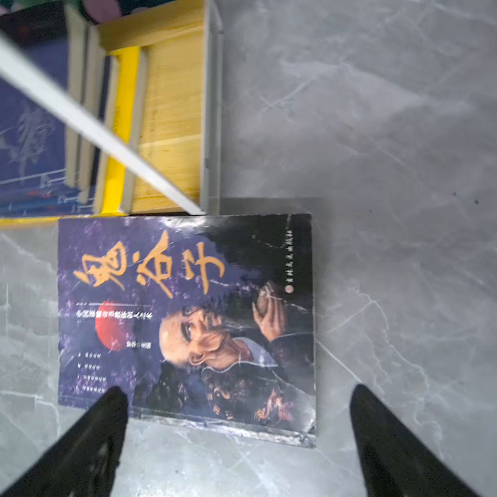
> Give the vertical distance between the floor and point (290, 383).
Its height is 0.017 m.
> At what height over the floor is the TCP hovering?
I'd estimate 0.124 m.
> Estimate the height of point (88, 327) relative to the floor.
It's 0.022 m up.
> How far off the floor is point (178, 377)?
Its height is 0.016 m.
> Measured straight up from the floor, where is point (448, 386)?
Its height is 0.000 m.
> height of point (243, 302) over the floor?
Its height is 0.020 m.
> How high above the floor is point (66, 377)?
Its height is 0.016 m.
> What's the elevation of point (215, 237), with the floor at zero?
Its height is 0.025 m.
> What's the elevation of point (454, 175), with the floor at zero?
Its height is 0.000 m.
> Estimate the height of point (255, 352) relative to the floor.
It's 0.017 m up.
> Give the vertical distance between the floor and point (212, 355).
Its height is 0.017 m.
